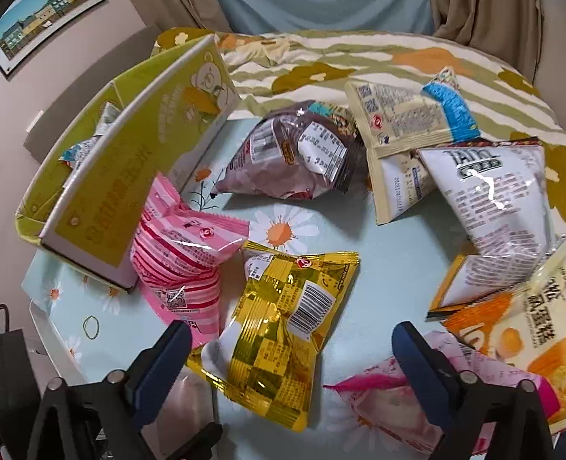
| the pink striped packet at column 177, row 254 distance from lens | 142 millimetres |
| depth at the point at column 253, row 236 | 208 millimetres |
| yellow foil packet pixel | column 282, row 323 |
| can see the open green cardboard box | 1 |
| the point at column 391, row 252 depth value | 168 millimetres |
